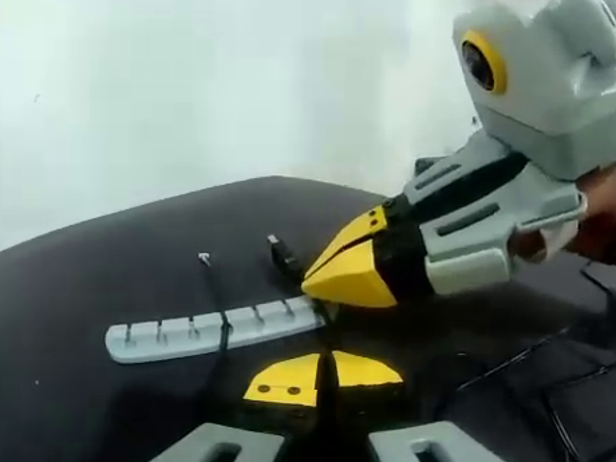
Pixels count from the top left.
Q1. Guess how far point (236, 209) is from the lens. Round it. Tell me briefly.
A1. The range from the camera to point (236, 209) is 32 cm.

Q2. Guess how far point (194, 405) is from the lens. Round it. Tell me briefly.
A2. The range from the camera to point (194, 405) is 10 cm.

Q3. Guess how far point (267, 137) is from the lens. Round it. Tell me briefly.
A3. The range from the camera to point (267, 137) is 46 cm.

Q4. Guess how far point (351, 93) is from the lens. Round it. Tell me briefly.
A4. The range from the camera to point (351, 93) is 59 cm.

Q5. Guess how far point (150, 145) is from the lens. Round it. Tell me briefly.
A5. The range from the camera to point (150, 145) is 32 cm.

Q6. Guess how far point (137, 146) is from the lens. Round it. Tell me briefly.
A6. The range from the camera to point (137, 146) is 30 cm.

